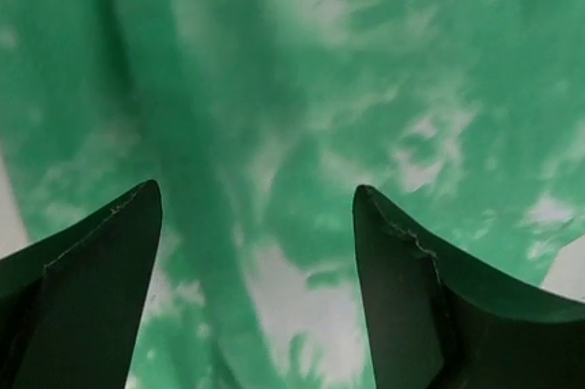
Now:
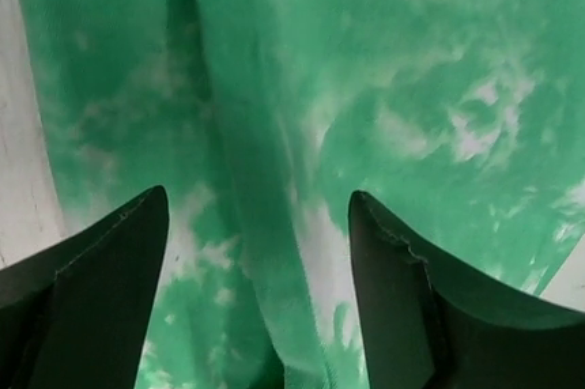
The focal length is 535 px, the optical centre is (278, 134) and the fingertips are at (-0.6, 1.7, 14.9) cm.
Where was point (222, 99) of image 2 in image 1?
[164, 157]
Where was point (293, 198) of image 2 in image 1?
[239, 241]
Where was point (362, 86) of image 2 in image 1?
[302, 131]
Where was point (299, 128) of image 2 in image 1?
[244, 175]
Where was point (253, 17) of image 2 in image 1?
[185, 81]
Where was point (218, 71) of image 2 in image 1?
[160, 131]
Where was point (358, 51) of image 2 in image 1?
[293, 101]
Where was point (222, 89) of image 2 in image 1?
[163, 147]
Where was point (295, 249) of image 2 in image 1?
[245, 288]
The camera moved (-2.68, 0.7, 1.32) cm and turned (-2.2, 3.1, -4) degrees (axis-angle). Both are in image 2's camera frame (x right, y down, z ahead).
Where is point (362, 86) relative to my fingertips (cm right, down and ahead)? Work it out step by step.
In image 1: (302, 131)
Lens distortion: small
Without the rotation = (302, 131) rotated by (2.2, -3.1, 4) degrees = (274, 111)
Shift in x = 274 − 362 = -88 px
Pixels from centre = 274 − 278 = -4 px
Depth = (focal length × move right − pixels from centre × move ahead) ÷ shift = (535 × (-2.68) − (-4) × 1.32) ÷ (-88) = (-1433.8 − (-5.28)) ÷ (-88) = -1428.52 ÷ (-88) = 16.2 cm
Right of the camera = (x − centre x) × depth ÷ focal length = (362 − 278) × 16.2 ÷ 535 = 2.5 cm
Down from the camera = (y − centre y) × depth ÷ focal length = (86 − 134) × 16.2 ÷ 535 = -1.5 cm
Offset = (right, down, depth) − fingertips = (2.5, -1.5, 16.2) − (-0.6, 1.7, 14.9) = (3.1, -3.2, 1.3) cm
Between the fingers? no
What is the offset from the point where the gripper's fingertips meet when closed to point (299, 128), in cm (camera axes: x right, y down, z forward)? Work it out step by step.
In image 1: (244, 175)
Lens distortion: small
Without the rotation = (244, 175) rotated by (2.2, -3.1, 4) degrees = (213, 151)
Shift in x = 213 − 299 = -86 px
Pixels from centre = 213 − 278 = -65 px
Depth = (focal length × move right − pixels from centre × move ahead) ÷ shift = (535 × (-2.68) − (-65) × 1.32) ÷ (-86) = (-1433.8 − (-85.8)) ÷ (-86) = -1348 ÷ (-86) = 15.7 cm
Right of the camera = (x − centre x) × depth ÷ focal length = (299 − 278) × 15.7 ÷ 535 = 0.6 cm
Down from the camera = (y − centre y) × depth ÷ focal length = (128 − 134) × 15.7 ÷ 535 = -0.2 cm
Offset = (right, down, depth) − fingertips = (0.6, -0.2, 15.7) − (-0.6, 1.7, 14.9) = (1.2, -1.9, 0.8) cm
Between the fingers? no
